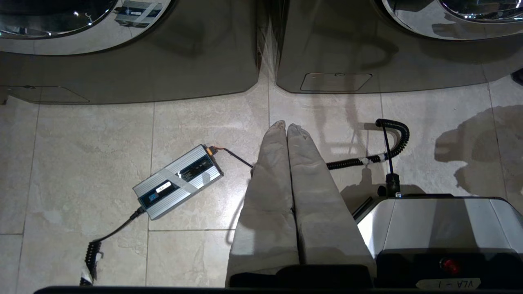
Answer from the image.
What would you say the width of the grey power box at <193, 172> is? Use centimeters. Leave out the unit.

10.1

